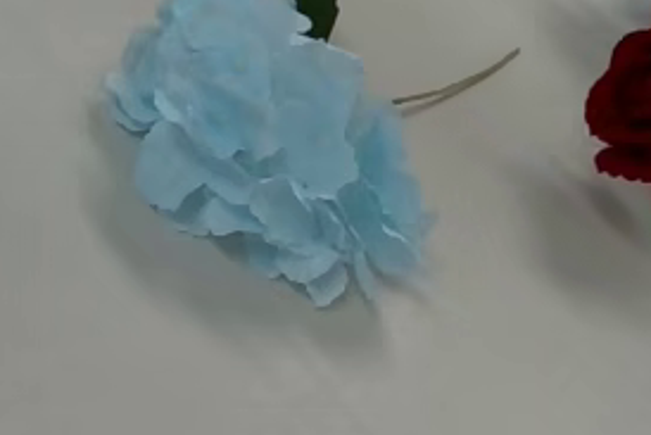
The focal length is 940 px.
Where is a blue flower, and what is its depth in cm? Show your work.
Pixel: (231, 108)
Edge pixels: (163, 8), (369, 293)
Span in the image = √((369 − 163)² + (293 − 8)²) = 352 px
True span ≈ 14.9 cm
Distance from the camera = focal length × true span ÷ span in the image = 940 × 14.9 ÷ 352 = 39.8 cm
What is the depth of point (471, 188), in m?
0.481
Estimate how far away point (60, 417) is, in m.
0.324
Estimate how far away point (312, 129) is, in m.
0.357
